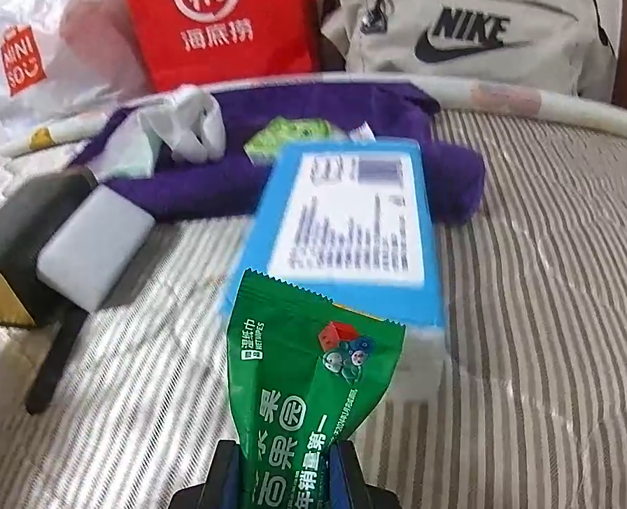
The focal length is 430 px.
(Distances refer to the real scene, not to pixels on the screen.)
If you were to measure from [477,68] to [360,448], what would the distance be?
438 millimetres

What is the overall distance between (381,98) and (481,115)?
146mm

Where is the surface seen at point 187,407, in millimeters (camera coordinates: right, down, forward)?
(-63, 75, 198)

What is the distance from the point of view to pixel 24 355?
0.24 meters

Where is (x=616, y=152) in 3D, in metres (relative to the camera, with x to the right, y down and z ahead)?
(0.341, -0.136, 0.393)

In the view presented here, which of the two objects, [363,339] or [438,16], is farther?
[438,16]

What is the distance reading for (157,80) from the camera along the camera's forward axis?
560 mm

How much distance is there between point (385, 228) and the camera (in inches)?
7.62

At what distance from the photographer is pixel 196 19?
1.609 ft

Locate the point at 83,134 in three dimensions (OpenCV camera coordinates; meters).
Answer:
(-0.309, -0.181, 0.522)

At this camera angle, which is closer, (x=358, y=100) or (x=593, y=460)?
(x=593, y=460)

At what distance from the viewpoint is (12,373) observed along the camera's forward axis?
0.23 metres

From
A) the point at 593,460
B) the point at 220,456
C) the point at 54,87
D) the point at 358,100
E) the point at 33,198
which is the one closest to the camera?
the point at 220,456

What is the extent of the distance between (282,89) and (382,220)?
0.31 metres

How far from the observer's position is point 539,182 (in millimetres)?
337

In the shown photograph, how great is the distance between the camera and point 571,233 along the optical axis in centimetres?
28.3

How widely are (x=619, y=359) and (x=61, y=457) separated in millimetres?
312

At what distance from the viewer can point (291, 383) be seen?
0.387 feet

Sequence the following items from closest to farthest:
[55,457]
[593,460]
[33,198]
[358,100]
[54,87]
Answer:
[593,460], [55,457], [33,198], [358,100], [54,87]

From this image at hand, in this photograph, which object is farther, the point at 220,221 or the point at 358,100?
the point at 358,100

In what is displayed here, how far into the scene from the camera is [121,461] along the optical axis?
17.5 cm

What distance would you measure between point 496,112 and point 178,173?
35.2 centimetres

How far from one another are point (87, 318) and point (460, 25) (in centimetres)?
47.4
